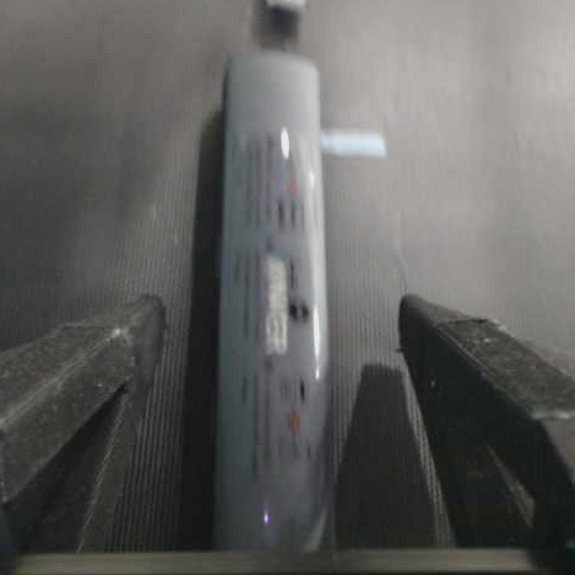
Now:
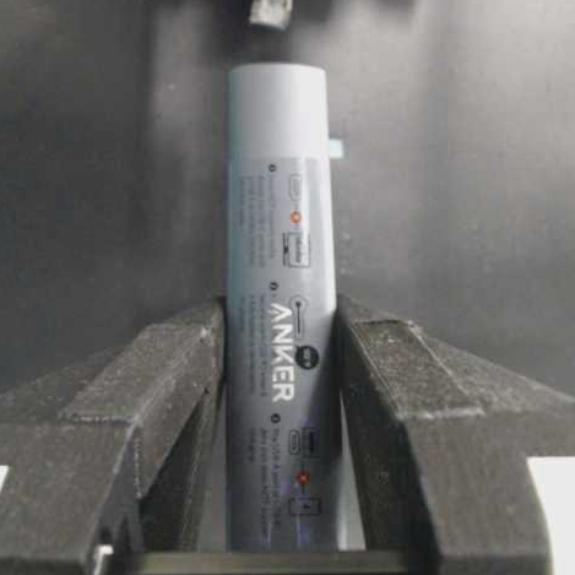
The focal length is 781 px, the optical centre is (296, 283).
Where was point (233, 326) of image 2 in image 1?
moved
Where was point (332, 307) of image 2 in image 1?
moved
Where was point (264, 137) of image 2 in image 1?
moved
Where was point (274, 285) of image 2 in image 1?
moved
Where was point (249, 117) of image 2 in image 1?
moved
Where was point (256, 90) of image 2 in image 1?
moved
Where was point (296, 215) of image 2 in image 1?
moved
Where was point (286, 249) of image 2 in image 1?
moved
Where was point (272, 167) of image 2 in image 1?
moved
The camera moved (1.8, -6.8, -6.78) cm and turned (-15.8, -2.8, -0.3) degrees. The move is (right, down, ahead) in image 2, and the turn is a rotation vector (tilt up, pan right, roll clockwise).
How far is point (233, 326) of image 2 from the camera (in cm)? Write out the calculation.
Same point in image 1: it moved, so can't triangulate
Depth ≈ 14.9 cm
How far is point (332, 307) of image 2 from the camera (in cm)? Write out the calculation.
Same point in image 1: it moved, so can't triangulate
Depth ≈ 15.2 cm
